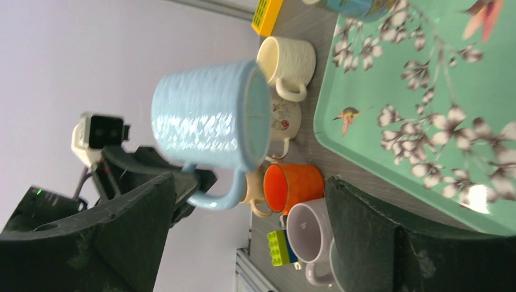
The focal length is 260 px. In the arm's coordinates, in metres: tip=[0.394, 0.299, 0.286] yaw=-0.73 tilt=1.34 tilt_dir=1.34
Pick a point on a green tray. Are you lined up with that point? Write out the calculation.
Green tray: pixel (441, 100)
Where the gripper would land if lowered vertically: (483, 183)
Offset right in the picture ≈ -0.026 m
Offset up in the picture ≈ 0.097 m
Picture right, in the arm's axes = (cos(yaw), sin(yaw)) = (cos(-0.73), sin(-0.73)) = (0.745, -0.667)
Picture up, in the arm's axes = (-sin(yaw), cos(yaw)) = (0.667, 0.745)
Move = offset right × picture right + offset up × picture up = -0.026 × (0.745, -0.667) + 0.097 × (0.667, 0.745) = (0.045, 0.090) m
Target = tip + move = (0.394, 0.299) + (0.045, 0.090) = (0.439, 0.389) m
Length of the move = √(0.045² + 0.090²) = 0.101 m
Lined up (within 0.02 m)? 0.101 ≥ 0.02, so no
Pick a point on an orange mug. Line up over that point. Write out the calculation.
Orange mug: pixel (292, 180)
Where the gripper would land if lowered vertically: (483, 183)
Offset right in the picture ≈ -0.242 m
Offset up in the picture ≈ 0.011 m
Picture right, in the arm's axes = (cos(yaw), sin(yaw)) = (cos(-0.73), sin(-0.73)) = (0.745, -0.667)
Picture up, in the arm's axes = (-sin(yaw), cos(yaw)) = (0.667, 0.745)
Move = offset right × picture right + offset up × picture up = -0.242 × (0.745, -0.667) + 0.011 × (0.667, 0.745) = (-0.173, 0.170) m
Target = tip + move = (0.394, 0.299) + (-0.173, 0.170) = (0.221, 0.469) m
Length of the move = √((-0.173)² + 0.170²) = 0.243 m
Lined up to begin with (within 0.02 m)? 0.243 ≥ 0.02, so no
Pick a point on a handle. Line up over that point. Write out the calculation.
Handle: pixel (292, 97)
Where the gripper would land if lowered vertically: (483, 183)
Offset right in the picture ≈ -0.258 m
Offset up in the picture ≈ 0.168 m
Picture right, in the arm's axes = (cos(yaw), sin(yaw)) = (cos(-0.73), sin(-0.73)) = (0.745, -0.667)
Picture up, in the arm's axes = (-sin(yaw), cos(yaw)) = (0.667, 0.745)
Move = offset right × picture right + offset up × picture up = -0.258 × (0.745, -0.667) + 0.168 × (0.667, 0.745) = (-0.080, 0.297) m
Target = tip + move = (0.394, 0.299) + (-0.080, 0.297) = (0.314, 0.596) m
Length of the move = √((-0.080)² + 0.297²) = 0.308 m
Lined up to begin with (within 0.02 m)? 0.308 ≥ 0.02, so no
